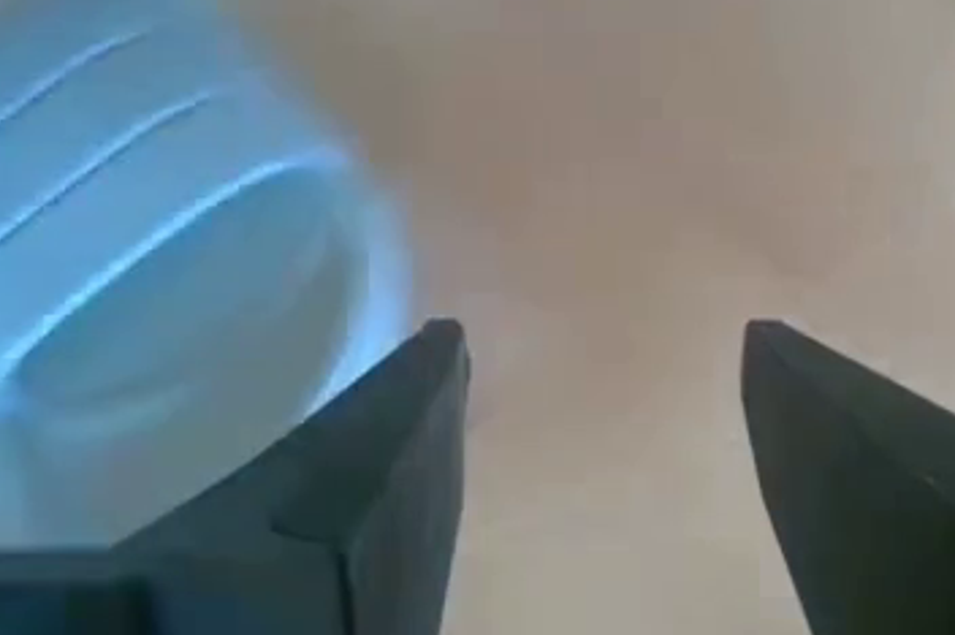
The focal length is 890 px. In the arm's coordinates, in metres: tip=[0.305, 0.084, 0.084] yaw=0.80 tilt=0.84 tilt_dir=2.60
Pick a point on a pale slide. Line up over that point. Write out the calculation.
Pale slide: pixel (31, 326)
Spot straight below the gripper: (695, 490)
Offset right in the image ≈ -0.137 m
Offset up in the image ≈ 0.030 m
Image right, in the arm's axes = (cos(yaw), sin(yaw)) = (cos(0.80), sin(0.80)) = (0.697, 0.717)
Image up, in the arm's axes = (-sin(yaw), cos(yaw)) = (-0.717, 0.697)
Move = offset right × image right + offset up × image up = -0.137 × (0.697, 0.717) + 0.030 × (-0.717, 0.697) = (-0.117, -0.077) m
Target = tip + move = (0.305, 0.084) + (-0.117, -0.077) = (0.188, 0.007) m
Length of the move = √((-0.117)² + (-0.077)²) = 0.140 m
Already lined up (within 0.02 m)? 0.140 ≥ 0.02, so no
